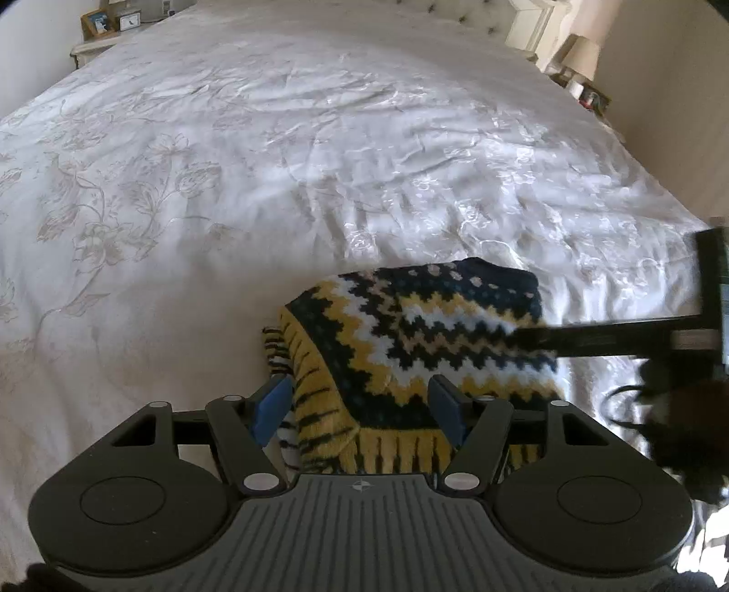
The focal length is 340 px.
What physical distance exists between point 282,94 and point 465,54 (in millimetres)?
867

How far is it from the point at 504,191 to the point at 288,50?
59.9 centimetres

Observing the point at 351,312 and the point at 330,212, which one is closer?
the point at 351,312

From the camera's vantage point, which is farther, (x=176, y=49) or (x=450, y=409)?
(x=176, y=49)

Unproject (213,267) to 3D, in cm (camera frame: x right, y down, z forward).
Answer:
(-12.0, -3.0, 25.9)

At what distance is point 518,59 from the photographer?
1066 mm

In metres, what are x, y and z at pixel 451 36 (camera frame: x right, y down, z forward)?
(0.358, -1.055, 0.992)

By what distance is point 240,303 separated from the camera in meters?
0.247

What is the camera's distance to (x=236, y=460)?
2.61 inches

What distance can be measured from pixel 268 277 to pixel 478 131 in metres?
0.481

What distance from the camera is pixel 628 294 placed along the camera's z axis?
36.2cm

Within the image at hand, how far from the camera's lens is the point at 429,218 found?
1.157 feet

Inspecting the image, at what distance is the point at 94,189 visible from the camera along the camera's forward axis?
266 mm

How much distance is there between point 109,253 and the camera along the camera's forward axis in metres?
0.235

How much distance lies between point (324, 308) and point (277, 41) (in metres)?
0.826

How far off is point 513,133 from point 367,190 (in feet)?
1.476

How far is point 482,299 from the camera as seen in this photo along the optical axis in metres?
0.253

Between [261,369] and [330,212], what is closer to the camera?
[261,369]

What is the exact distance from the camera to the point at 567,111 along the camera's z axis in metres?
0.856

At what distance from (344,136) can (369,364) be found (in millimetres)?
333

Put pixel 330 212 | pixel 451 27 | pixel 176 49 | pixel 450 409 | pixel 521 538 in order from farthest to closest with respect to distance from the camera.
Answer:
1. pixel 451 27
2. pixel 176 49
3. pixel 330 212
4. pixel 450 409
5. pixel 521 538

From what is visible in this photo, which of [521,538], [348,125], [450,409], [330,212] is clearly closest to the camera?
[521,538]

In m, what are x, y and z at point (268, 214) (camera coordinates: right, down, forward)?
(-0.087, -0.084, 0.305)
